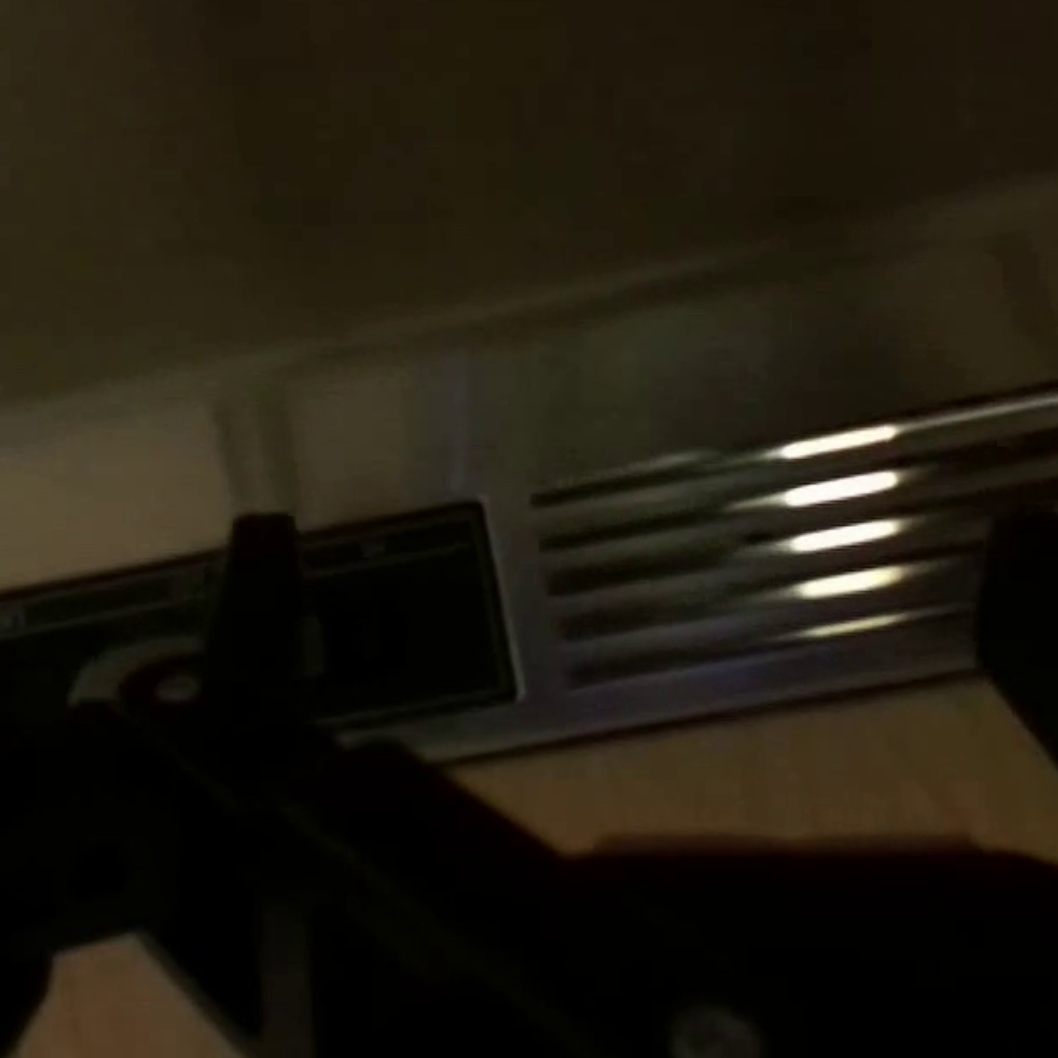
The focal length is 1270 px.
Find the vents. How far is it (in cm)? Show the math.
Location: (836, 539)
Edges: (824, 432), (864, 645)
Size in the image = √((864 − 824)² + (645 − 432)²) = 217 px
Actual size ≈ 3.0 cm
Distance from the camera = focal length × actual size ÷ size in the image = 1270 × 3.0 ÷ 217 = 17.6 cm
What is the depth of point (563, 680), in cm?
18.4
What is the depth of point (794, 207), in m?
0.176
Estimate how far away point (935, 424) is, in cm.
17.9
